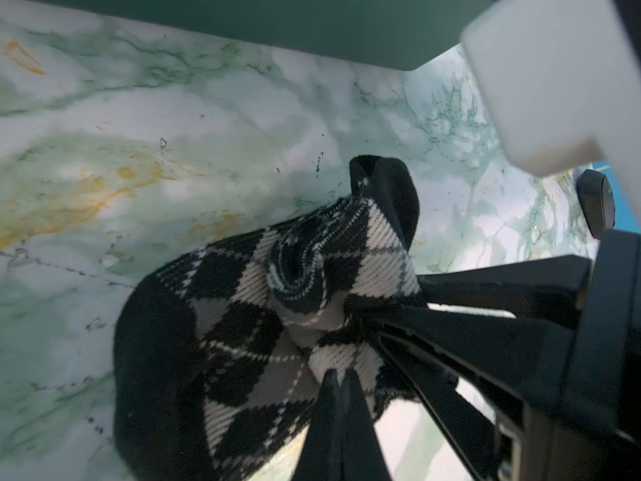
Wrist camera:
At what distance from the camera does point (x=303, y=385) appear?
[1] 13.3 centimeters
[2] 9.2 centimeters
1
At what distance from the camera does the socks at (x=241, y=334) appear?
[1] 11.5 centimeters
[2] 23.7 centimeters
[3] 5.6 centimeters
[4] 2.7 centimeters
1
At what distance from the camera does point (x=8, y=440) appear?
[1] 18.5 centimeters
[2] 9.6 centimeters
2
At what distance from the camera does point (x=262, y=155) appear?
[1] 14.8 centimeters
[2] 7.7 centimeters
1
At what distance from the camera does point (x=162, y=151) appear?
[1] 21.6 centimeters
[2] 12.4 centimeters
2
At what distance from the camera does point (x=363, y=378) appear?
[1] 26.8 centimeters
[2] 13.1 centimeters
2
